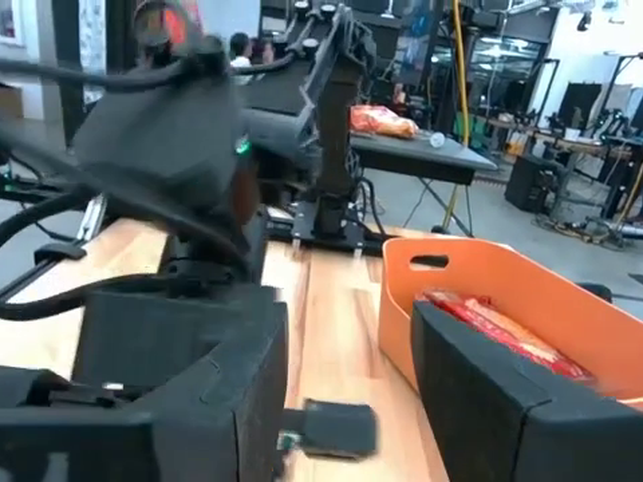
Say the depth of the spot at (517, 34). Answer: It's roughly 4991 millimeters from the lens.
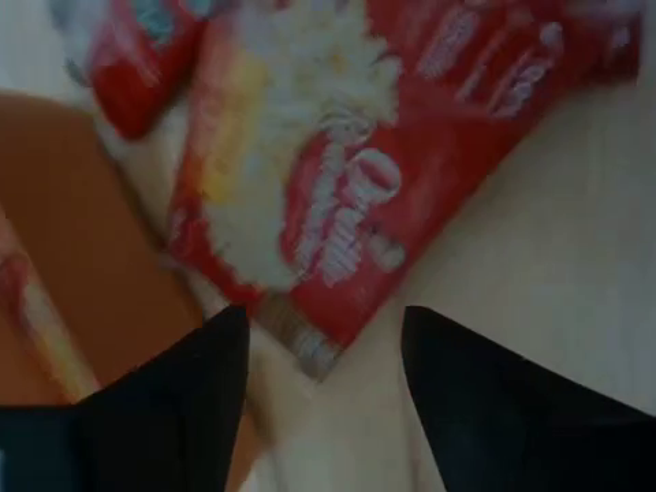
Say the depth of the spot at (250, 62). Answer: It's roughly 153 millimeters from the lens.
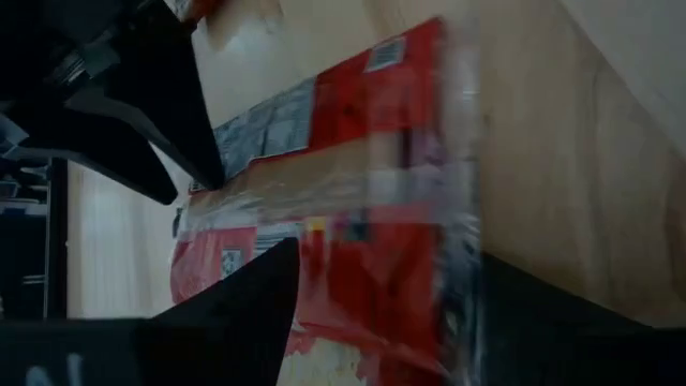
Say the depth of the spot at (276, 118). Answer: It's roughly 162 millimeters from the lens.
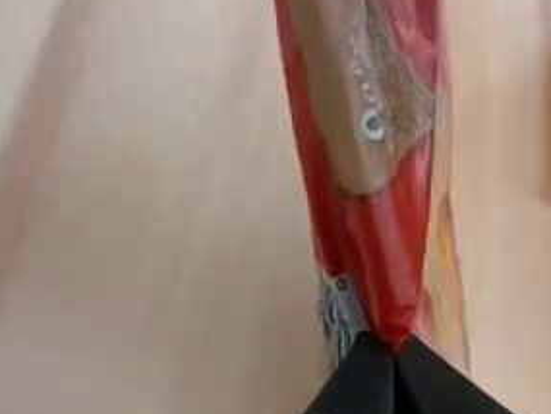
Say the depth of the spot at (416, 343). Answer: It's roughly 97 millimeters from the lens.
